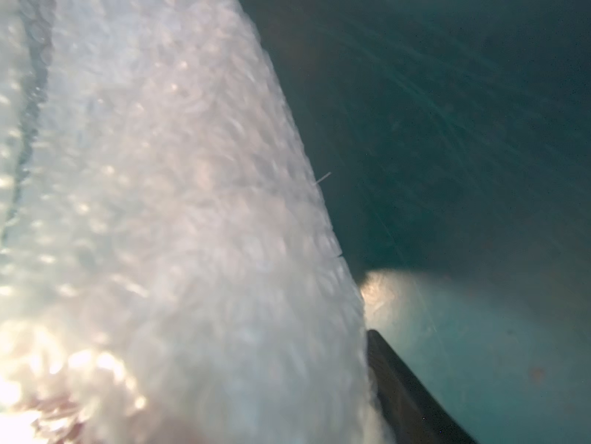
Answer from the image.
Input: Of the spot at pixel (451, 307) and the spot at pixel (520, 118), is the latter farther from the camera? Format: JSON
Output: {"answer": false}
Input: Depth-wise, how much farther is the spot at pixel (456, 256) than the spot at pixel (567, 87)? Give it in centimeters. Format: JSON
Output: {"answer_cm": 2.4}
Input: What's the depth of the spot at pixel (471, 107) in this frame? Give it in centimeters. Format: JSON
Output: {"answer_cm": 8.8}
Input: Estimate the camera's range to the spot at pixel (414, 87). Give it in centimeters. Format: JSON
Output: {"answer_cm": 9.0}
